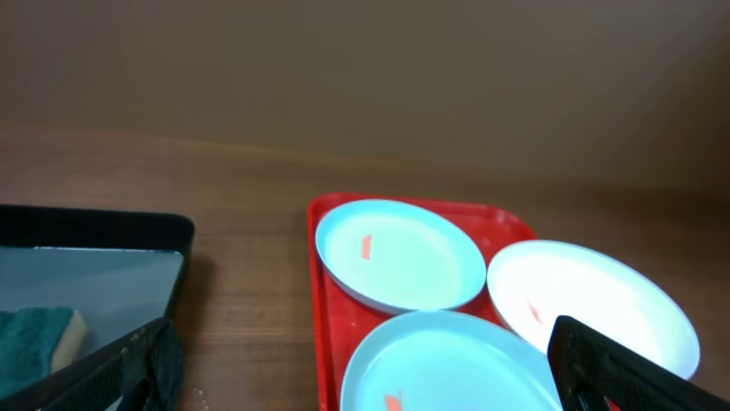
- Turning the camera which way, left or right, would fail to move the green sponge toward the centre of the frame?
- right
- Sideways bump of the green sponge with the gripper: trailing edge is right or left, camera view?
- right
